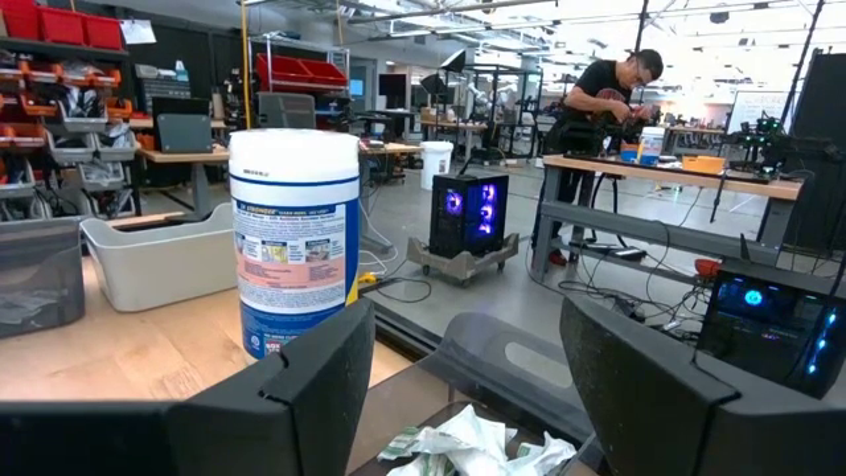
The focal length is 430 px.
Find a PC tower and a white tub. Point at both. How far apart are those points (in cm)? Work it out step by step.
PC tower: at (468, 197), depth ≈ 213.9 cm
White tub: at (165, 265), depth ≈ 49.3 cm
Difference across the image ≈ 57.0 cm
Depth difference = 213.9 - 49.3 = 164.6 cm
Distance = √(difference across the image² + depth difference²) = √(57.0² + 164.6²) = 174.2 cm
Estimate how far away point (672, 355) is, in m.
0.072
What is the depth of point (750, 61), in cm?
435.0
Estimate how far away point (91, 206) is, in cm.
238.2
